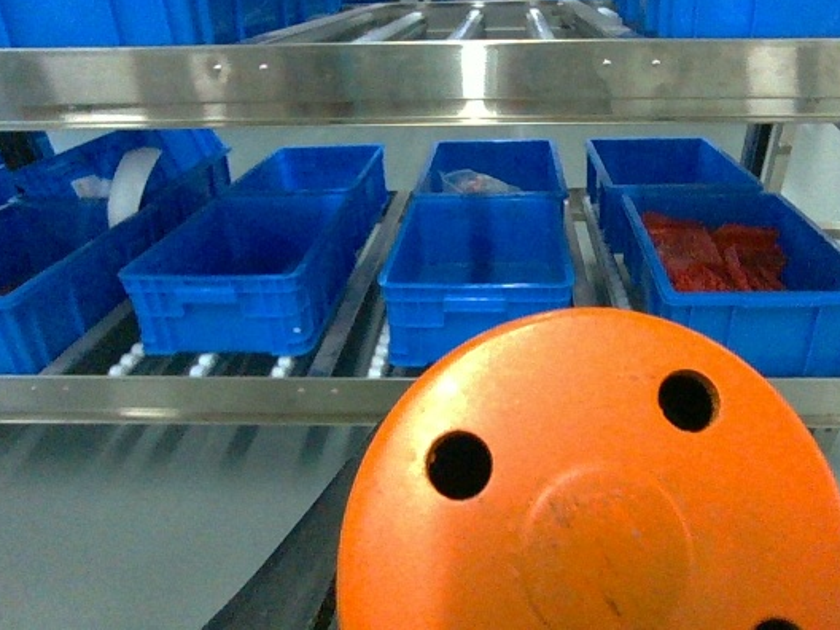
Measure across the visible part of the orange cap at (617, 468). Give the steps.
Actual span ≈ 5.7 cm
Edges: (358, 468), (829, 468)
Apparent span = 829 − 358 = 471 px
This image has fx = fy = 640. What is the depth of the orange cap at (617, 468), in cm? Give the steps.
Depth = focal length × actual span / apparent span = 640 × 5.7 / 471 = 7.7 cm
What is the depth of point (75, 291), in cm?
118.3
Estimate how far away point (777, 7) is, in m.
0.73
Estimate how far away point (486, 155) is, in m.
1.85
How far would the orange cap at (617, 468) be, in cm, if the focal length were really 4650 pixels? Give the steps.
Depth = focal length × actual span / apparent span = 4650 × 5.7 / 471 = 56.3 cm
